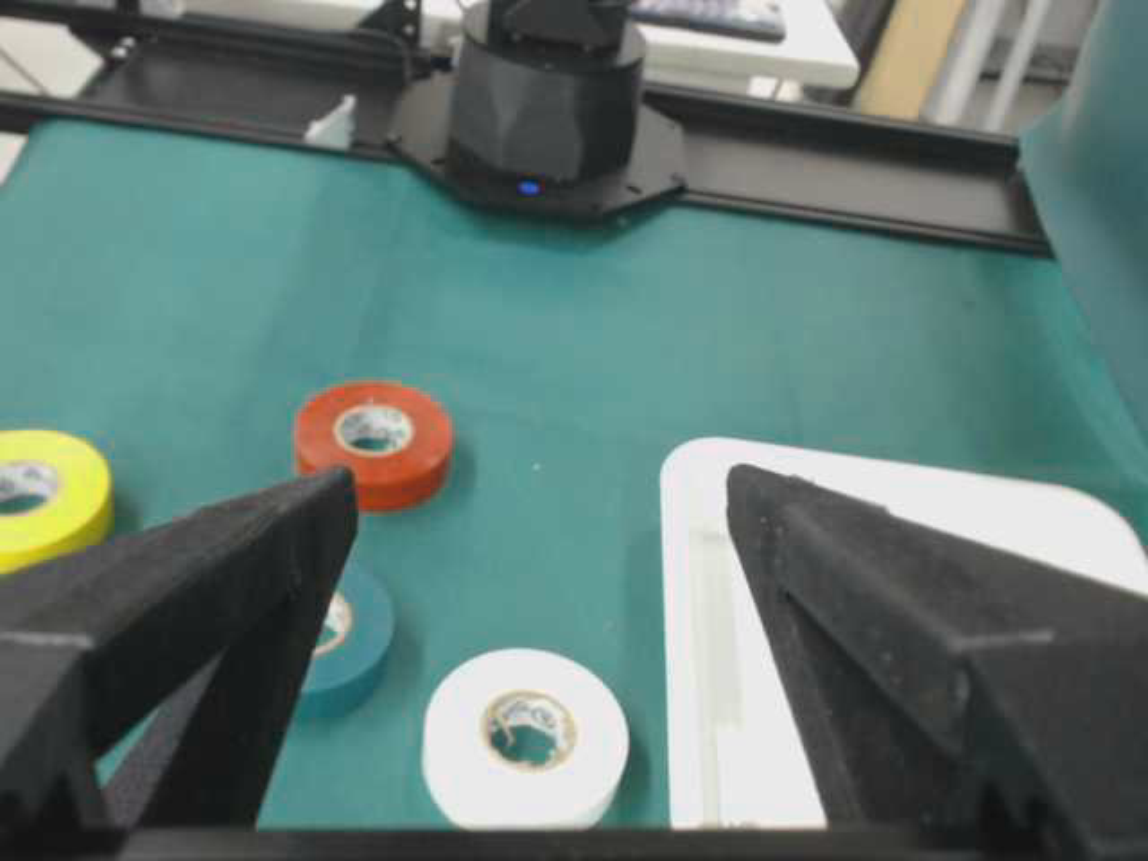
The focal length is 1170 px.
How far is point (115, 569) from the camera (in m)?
0.11
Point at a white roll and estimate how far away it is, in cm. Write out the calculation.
Pixel: (524, 730)
Edges: (424, 739), (628, 739)
Span in pixels = 628 - 424 = 204 px
Real span ≈ 7.1 cm
Distance = focal length × real span / span in pixels = 1170 × 7.1 / 204 = 40.7 cm
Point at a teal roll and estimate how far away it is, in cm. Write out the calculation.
Pixel: (345, 673)
Edges: (329, 716), (375, 580)
Span in pixels = √((375 - 329)² + (716 - 580)²) = 144 px
Real span ≈ 5.8 cm
Distance = focal length × real span / span in pixels = 1170 × 5.8 / 144 = 47.1 cm
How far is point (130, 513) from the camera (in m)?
0.50
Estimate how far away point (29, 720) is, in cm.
7.9
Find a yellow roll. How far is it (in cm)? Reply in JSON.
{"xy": [54, 476], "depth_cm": 48.6}
